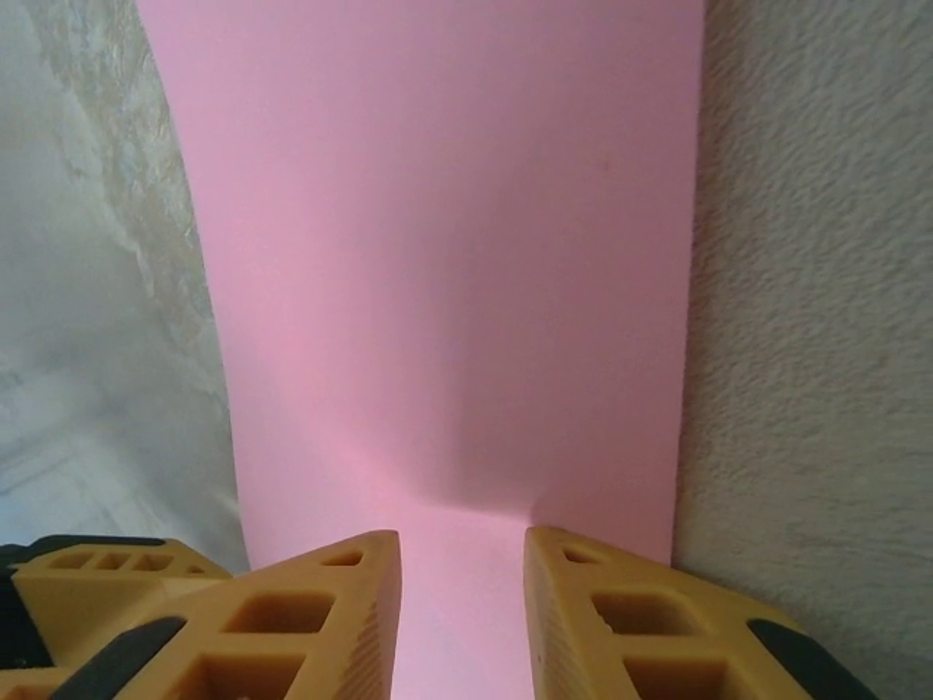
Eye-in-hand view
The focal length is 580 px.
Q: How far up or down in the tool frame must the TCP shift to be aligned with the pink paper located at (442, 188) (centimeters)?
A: For the arm to point straight at the pink paper located at (442, 188), its up/down shift in the end effector's frame is 5.7 centimeters up.
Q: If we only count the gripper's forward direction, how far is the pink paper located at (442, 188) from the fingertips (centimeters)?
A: Depth-wise, along the approach, the pink paper located at (442, 188) lies in front of the fingers by 0.8 centimeters.
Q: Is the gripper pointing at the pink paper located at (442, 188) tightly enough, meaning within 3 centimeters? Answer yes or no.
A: No
